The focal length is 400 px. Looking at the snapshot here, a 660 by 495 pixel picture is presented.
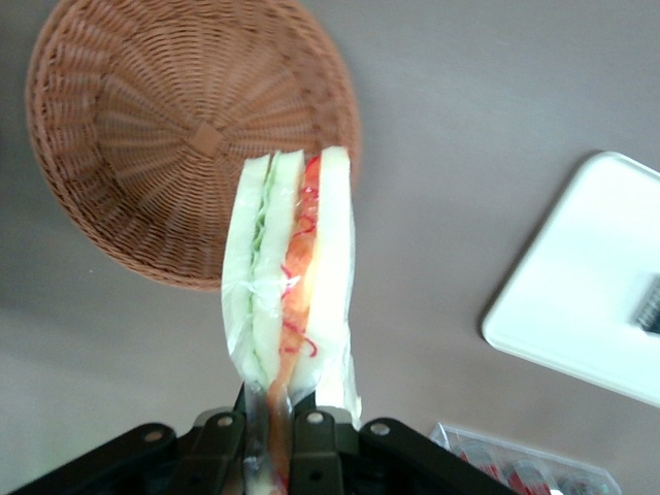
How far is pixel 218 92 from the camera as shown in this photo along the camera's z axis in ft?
1.249

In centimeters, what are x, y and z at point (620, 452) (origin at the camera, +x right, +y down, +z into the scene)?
(44.2, 30.7, 61.3)

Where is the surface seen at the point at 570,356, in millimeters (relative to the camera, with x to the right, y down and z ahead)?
(322, 140, 538)

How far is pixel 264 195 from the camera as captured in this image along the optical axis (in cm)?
16.4

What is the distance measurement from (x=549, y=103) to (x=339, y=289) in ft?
1.264

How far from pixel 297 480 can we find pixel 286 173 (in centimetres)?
11.7

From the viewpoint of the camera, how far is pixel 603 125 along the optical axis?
424 mm

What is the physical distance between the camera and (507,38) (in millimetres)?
388

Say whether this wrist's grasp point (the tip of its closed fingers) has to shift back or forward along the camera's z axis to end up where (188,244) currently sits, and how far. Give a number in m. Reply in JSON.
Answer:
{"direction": "forward", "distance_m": 0.270}

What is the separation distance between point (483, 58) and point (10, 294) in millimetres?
587

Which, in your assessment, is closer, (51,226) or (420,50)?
(420,50)

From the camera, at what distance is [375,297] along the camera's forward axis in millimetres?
492

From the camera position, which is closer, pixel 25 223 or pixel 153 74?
pixel 153 74

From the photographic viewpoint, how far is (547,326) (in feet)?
1.698

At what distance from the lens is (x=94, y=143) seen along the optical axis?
391mm

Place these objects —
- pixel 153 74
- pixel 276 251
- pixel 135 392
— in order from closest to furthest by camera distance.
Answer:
pixel 276 251
pixel 153 74
pixel 135 392

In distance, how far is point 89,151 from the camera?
389mm

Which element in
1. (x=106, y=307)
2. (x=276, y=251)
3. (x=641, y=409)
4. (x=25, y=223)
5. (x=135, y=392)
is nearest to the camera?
(x=276, y=251)

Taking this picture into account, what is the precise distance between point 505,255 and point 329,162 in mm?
376

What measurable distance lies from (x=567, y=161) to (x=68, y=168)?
0.512m

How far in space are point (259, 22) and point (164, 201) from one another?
7.84 inches

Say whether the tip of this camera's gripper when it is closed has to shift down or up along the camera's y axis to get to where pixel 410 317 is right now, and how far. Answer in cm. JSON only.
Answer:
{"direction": "down", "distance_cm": 2.9}

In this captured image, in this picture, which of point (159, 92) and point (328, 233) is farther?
point (159, 92)

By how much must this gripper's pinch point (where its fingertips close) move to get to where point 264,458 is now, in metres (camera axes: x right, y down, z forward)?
(-0.010, 0.013, -0.037)

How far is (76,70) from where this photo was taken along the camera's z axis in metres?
0.353

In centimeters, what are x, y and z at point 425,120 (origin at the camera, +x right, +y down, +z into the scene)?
(9.6, -13.8, 41.4)

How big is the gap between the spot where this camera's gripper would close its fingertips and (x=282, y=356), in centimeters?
3.3
